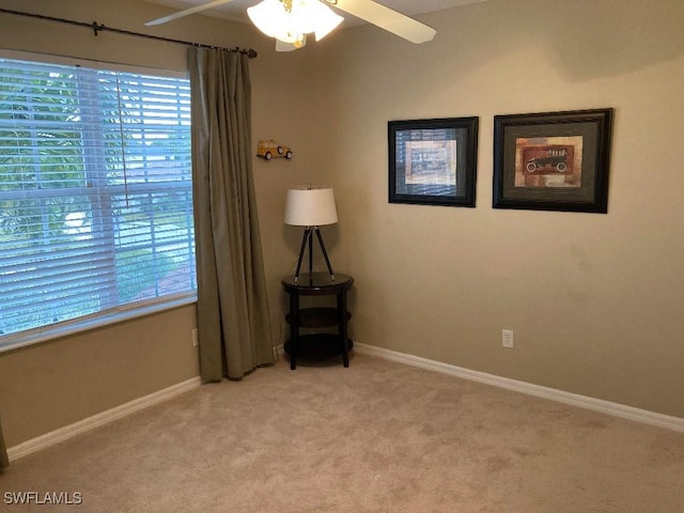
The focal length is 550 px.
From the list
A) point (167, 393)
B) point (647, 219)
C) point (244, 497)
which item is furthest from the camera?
point (167, 393)

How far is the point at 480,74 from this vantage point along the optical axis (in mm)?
3320

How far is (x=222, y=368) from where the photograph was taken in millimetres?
3695

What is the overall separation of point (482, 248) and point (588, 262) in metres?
0.64

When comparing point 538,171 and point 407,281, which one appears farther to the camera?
point 407,281

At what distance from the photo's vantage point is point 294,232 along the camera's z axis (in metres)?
4.18

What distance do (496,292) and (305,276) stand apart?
1.34 m

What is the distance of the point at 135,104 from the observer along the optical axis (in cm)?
312

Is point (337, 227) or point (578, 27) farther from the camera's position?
point (337, 227)

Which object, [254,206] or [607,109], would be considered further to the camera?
[254,206]

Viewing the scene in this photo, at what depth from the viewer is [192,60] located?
328cm

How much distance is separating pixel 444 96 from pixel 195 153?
1.59m

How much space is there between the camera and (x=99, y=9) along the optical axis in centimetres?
290

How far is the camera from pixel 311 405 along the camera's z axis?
3.32 m

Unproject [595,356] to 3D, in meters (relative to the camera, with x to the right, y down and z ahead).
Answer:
(1.46, 0.58, 3.18)

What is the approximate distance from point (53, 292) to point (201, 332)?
96 centimetres

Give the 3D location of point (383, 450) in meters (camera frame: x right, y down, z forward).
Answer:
(0.21, 0.99, 2.81)

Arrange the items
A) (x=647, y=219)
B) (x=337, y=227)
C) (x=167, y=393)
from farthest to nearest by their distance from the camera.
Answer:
(x=337, y=227), (x=167, y=393), (x=647, y=219)

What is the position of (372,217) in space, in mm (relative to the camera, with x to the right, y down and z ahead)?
(219, -280, 3967)

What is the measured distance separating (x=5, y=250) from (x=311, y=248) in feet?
6.49

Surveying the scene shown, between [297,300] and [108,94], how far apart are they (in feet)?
5.65

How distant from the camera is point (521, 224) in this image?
3312 mm

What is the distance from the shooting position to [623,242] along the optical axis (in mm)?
2984
